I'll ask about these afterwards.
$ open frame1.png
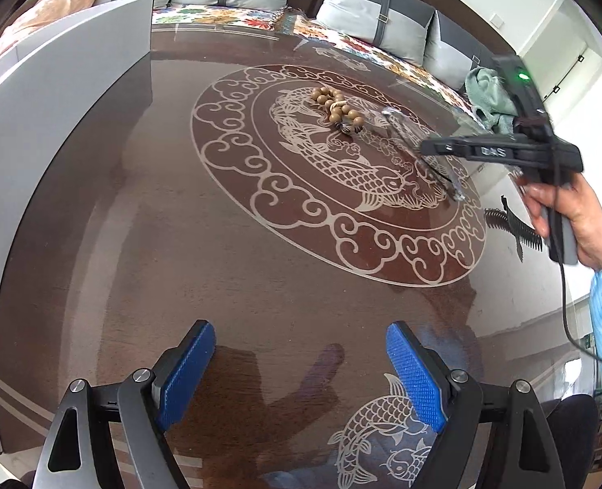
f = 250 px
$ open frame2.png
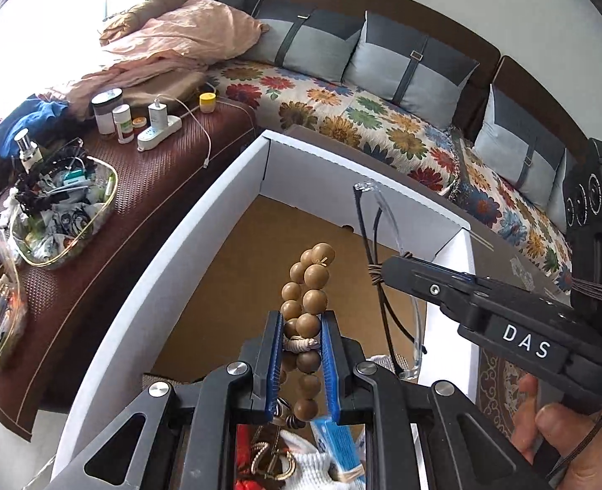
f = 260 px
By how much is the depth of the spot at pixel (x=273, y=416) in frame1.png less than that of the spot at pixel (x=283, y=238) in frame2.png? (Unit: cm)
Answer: 24.6 cm.
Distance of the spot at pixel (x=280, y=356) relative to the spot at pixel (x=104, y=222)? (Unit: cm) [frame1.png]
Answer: 13.8 cm.
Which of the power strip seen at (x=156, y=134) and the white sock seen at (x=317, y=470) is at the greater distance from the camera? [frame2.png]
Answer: The power strip.
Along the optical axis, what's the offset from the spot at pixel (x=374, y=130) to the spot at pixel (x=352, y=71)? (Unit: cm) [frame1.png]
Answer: 9.6 cm.
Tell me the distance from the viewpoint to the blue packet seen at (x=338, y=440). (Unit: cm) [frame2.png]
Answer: 18.3 cm.
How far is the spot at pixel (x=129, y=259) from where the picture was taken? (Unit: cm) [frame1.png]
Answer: 12.2 cm.
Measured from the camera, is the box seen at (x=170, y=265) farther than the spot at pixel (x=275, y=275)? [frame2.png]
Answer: No.
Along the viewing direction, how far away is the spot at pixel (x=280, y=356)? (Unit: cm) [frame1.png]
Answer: 12.5 cm.
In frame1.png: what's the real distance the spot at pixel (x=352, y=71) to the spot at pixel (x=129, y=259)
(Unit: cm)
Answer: 44.0 cm.
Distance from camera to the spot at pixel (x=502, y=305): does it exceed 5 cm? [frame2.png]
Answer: Yes.
